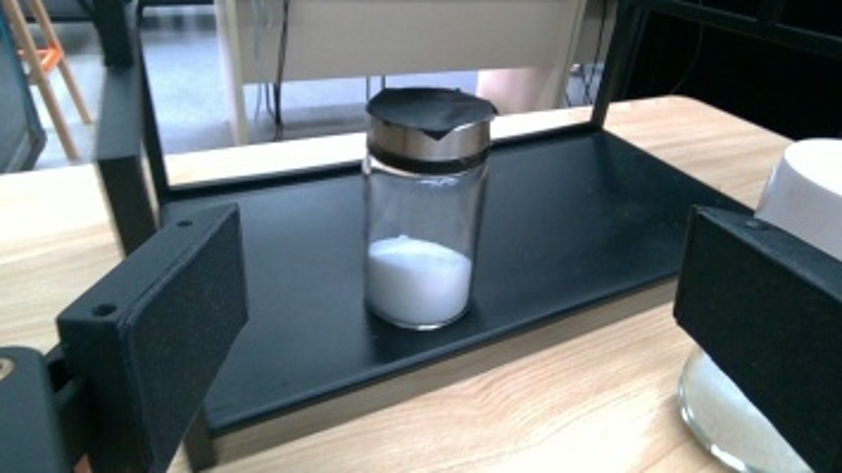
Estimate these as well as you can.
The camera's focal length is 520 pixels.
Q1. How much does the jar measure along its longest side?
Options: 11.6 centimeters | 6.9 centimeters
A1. 11.6 centimeters

